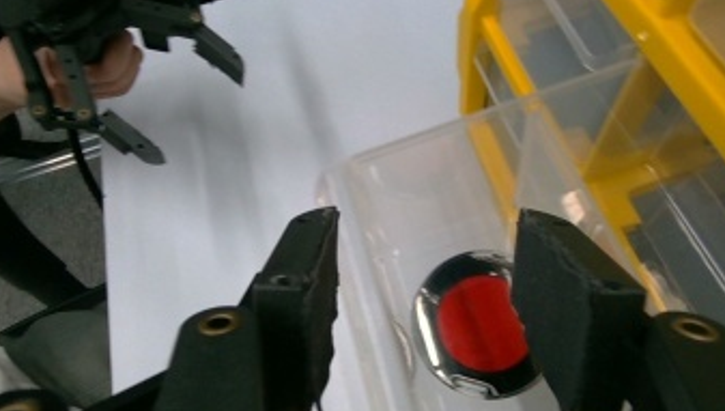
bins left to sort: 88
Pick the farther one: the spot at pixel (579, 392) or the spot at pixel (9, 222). the spot at pixel (9, 222)
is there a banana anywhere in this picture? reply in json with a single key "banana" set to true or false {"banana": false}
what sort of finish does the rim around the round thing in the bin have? it's shiny and mirror-like, with bright and dark reflections.
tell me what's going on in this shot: a black gripper is reaching over a clear plastic bin that holds a round red and silver object. the bin sits by a yellow frame with more clear bins on a pale table. at the upper left, someone's hand is on another black gripper-like device.
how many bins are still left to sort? 88 bins
